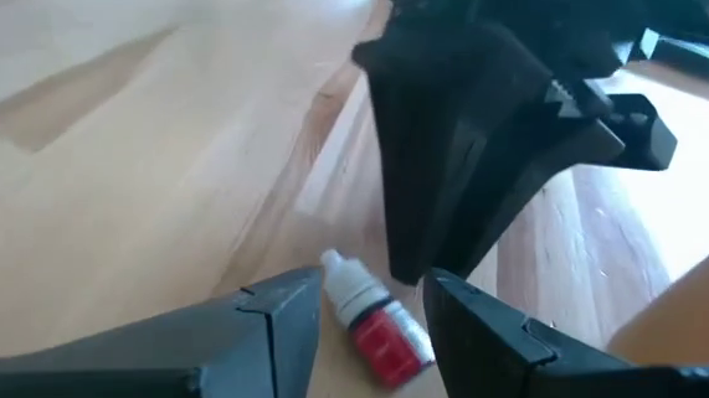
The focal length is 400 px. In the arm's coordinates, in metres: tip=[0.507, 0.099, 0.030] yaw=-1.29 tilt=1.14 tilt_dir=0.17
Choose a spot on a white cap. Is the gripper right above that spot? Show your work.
White cap: pixel (354, 289)
Going straight down, the gripper lands at: (359, 315)
Gap right in the picture ≈ -0.002 m
Gap up in the picture ≈ 0.008 m
Picture right, in the arm's axes = (cos(yaw), sin(yaw)) = (cos(-1.29), sin(-1.29)) = (0.277, -0.961)
Picture up, in the arm's axes = (-sin(yaw), cos(yaw)) = (0.961, 0.277)
Move = gap right × picture right + gap up × picture up = -0.002 × (0.277, -0.961) + 0.008 × (0.961, 0.277) = (0.007, 0.004) m
Target = tip + move = (0.507, 0.099) + (0.007, 0.004) = (0.514, 0.103) m
Distance to move = √(0.007² + 0.004²) = 0.008 m
Lined up (within 0.02 m)? 0.008 < 0.02, so yes
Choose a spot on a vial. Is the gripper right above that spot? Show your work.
Vial: pixel (388, 335)
Going straight down, the gripper lands at: (359, 315)
Gap right in the picture ≈ 0.008 m
Gap up in the picture ≈ -0.006 m
Picture right, in the arm's axes = (cos(yaw), sin(yaw)) = (cos(-1.29), sin(-1.29)) = (0.277, -0.961)
Picture up, in the arm's axes = (-sin(yaw), cos(yaw)) = (0.961, 0.277)
Move = gap right × picture right + gap up × picture up = 0.008 × (0.277, -0.961) + (-0.006) × (0.961, 0.277) = (-0.004, -0.009) m
Target = tip + move = (0.507, 0.099) + (-0.004, -0.009) = (0.503, 0.090) m
Distance to move = √((-0.004)² + (-0.009)²) = 0.010 m
Lined up (within 0.02 m)? 0.010 < 0.02, so yes
